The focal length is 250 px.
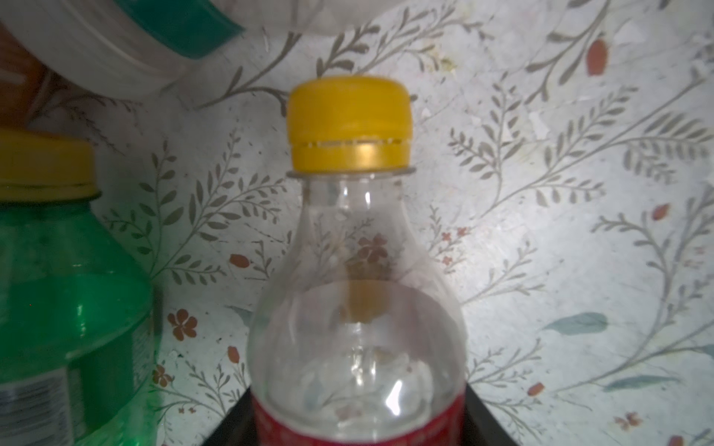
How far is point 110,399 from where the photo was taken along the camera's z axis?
3.67 inches

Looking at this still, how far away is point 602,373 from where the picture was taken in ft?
0.372

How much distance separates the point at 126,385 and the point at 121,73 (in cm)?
10.7

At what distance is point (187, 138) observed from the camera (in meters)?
0.106

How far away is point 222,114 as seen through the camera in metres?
0.102

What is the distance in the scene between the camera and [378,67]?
3.68 inches

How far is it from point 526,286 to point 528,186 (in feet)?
0.132

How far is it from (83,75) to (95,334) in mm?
77

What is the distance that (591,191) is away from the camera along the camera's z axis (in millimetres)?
97

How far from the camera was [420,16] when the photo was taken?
89 mm

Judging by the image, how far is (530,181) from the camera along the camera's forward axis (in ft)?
0.321

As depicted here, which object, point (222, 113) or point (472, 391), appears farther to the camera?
point (222, 113)

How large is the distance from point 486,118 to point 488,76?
13 mm

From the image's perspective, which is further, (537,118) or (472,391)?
(537,118)

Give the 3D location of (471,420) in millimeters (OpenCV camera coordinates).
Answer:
(28, 45, 62)

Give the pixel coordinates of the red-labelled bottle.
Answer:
[355,309]

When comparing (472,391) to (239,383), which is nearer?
(472,391)

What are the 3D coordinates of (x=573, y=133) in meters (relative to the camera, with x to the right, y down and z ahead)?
(0.080, -0.031, 0.093)
